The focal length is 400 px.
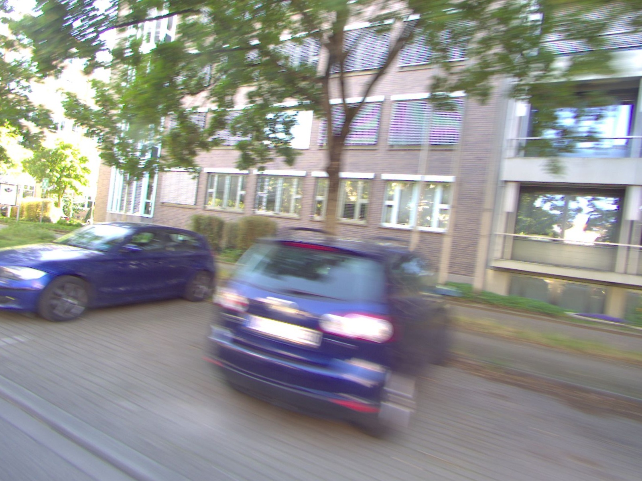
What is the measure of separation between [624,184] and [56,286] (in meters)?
16.3

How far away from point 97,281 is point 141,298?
2.82 feet

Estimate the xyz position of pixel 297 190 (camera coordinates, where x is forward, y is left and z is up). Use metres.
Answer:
(20.82, 1.22, 2.51)

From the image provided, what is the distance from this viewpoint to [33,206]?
84.0ft

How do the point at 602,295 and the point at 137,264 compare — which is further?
the point at 602,295

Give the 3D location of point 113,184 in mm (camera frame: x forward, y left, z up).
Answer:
(27010, 14225, 3677)

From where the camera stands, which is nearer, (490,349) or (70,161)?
(490,349)

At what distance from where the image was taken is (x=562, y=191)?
51.0ft

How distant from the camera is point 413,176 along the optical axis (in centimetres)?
1787

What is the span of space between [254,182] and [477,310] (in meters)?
14.9

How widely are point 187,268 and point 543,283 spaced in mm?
13943

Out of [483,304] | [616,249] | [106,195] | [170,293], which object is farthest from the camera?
[106,195]

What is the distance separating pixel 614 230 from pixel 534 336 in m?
11.0

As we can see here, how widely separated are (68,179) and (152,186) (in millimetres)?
14132

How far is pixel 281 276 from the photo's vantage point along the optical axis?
3.18 m

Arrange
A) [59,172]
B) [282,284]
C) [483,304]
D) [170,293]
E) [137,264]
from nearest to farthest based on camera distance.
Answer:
[282,284] → [137,264] → [170,293] → [483,304] → [59,172]

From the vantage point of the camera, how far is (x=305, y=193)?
67.7 feet

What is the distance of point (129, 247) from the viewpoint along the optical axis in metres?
6.07

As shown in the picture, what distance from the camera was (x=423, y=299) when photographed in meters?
3.87

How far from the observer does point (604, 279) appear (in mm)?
13654

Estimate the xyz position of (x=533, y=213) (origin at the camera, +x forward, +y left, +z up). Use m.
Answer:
(15.92, -8.43, 1.05)

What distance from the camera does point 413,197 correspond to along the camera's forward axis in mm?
18131

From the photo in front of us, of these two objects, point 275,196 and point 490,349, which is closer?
point 490,349
